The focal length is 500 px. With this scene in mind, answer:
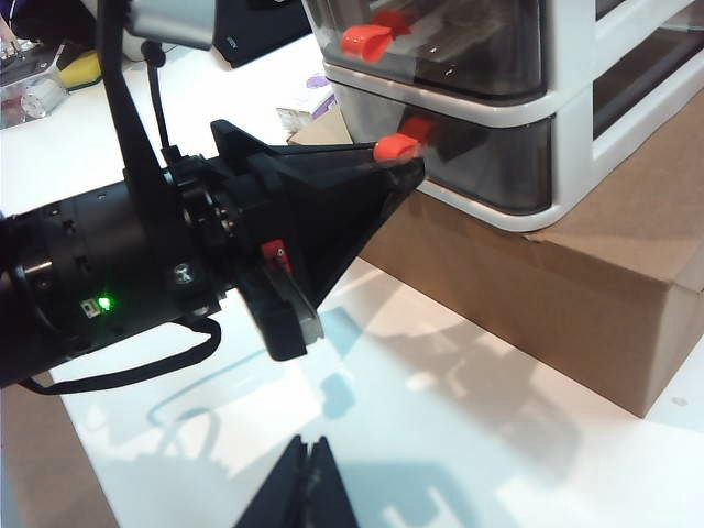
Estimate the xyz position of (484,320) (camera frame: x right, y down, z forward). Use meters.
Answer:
(0.071, 0.033, 0.281)

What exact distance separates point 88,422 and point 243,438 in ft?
0.382

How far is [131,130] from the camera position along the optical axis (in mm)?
145

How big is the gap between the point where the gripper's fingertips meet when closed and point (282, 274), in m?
0.078

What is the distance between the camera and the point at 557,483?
0.220m

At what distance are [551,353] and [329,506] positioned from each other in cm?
20.3

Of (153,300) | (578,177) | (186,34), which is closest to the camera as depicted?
(186,34)

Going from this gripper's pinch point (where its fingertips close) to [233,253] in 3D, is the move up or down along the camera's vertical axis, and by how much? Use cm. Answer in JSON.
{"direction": "up", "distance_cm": 4.0}

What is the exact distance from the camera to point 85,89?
86.1 centimetres

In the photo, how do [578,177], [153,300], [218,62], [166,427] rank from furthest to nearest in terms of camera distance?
[218,62] → [166,427] → [578,177] → [153,300]

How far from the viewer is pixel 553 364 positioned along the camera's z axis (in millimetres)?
259

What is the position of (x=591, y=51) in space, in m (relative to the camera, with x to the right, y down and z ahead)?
(0.077, -0.070, 0.167)

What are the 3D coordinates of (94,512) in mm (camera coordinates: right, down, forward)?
(-147, 138, 278)

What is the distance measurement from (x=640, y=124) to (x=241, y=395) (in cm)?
25.2

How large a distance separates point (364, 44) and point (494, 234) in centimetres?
9.9

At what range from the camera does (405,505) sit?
23.2 cm

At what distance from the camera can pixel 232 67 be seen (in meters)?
0.728

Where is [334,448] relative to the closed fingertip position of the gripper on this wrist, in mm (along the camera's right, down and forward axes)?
(-3, 60, 166)

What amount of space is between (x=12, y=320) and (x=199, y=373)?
0.586 ft

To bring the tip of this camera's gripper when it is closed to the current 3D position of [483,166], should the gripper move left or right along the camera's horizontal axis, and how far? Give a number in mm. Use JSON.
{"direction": "right", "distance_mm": 59}

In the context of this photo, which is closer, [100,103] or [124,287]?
[124,287]

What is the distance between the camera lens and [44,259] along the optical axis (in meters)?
0.159

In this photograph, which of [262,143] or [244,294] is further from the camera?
[262,143]

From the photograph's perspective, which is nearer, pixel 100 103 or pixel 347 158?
pixel 347 158

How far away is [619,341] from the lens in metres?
0.210

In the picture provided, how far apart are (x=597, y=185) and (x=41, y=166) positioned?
0.696m

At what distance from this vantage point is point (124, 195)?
6.69 inches
